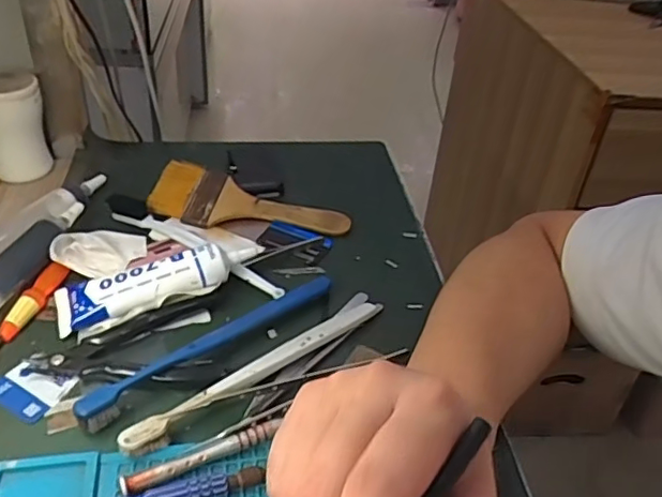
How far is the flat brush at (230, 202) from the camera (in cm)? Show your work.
Edge pixels: (158, 178), (344, 234)
True size parallel to the image plane: about 16.2 cm
Size in the image = sqrt((344 - 158)^2 + (234 - 178)^2) = 194 px
Focal length: about 620 px
Depth = focal length * true size / size in the image = 620 * 16.2 / 194 = 51.8 cm
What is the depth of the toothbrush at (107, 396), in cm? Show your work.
Edge pixels: (80, 421), (323, 275)
True size parallel to the image plane: about 18.0 cm
Size in the image = sqrt((323 - 80)^2 + (421 - 275)^2) = 283 px
Depth = focal length * true size / size in the image = 620 * 18.0 / 283 = 39.4 cm
